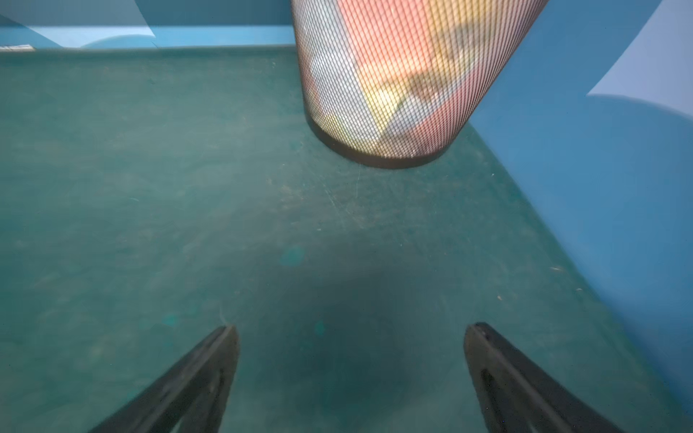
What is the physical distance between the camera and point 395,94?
193mm

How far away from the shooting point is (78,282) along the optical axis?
16.8cm

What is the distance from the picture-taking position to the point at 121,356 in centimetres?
14.9

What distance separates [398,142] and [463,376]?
0.178 metres

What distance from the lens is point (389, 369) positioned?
0.162 m

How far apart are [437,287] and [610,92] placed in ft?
0.757

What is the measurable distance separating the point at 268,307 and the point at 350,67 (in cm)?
17.9

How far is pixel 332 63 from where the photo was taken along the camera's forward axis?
19.6 cm

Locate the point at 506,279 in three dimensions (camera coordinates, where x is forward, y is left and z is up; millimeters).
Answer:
(204, -135, -56)

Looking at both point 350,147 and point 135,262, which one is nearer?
point 135,262

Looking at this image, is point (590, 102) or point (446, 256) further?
point (590, 102)

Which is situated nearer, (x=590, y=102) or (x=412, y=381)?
(x=412, y=381)

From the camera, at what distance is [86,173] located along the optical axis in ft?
0.699

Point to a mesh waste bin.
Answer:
[393,75]

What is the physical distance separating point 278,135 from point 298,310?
17.3cm

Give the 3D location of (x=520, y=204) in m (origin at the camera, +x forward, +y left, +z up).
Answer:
(0.251, -0.181, 0.004)

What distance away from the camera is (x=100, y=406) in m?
0.136

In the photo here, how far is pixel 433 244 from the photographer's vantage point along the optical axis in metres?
0.215
